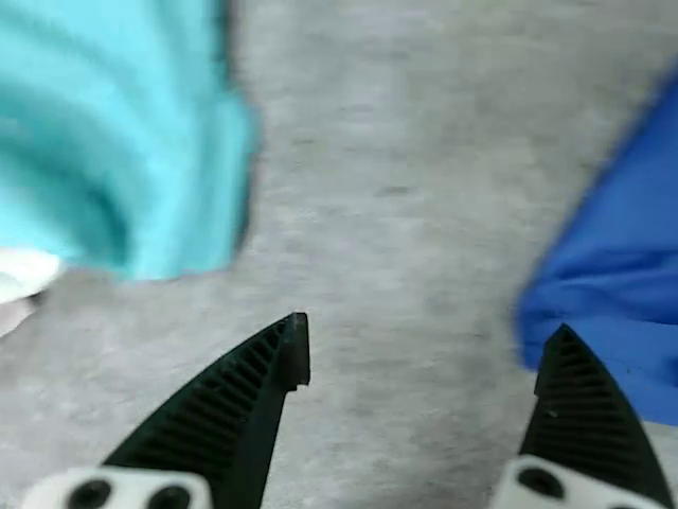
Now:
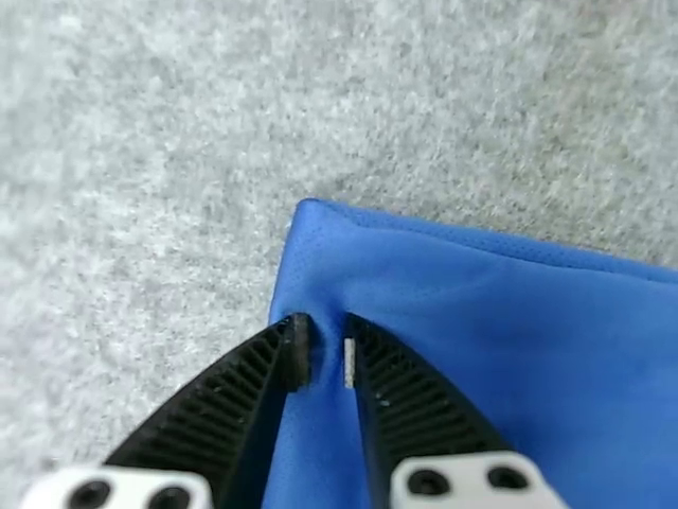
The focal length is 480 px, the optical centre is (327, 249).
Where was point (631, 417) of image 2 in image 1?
out of view
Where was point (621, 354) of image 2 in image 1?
out of view
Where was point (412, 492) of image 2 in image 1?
on the gripper
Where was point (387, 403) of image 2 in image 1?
on the gripper
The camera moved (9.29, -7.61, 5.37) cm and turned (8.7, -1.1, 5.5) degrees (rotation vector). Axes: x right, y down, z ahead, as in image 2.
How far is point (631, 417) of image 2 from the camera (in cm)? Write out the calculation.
Same point in image 1: out of view, so can't triangulate
Estimated depth ~ 12.3 cm
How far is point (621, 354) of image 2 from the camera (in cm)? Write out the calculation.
Same point in image 1: out of view, so can't triangulate
Estimated depth ~ 11.9 cm
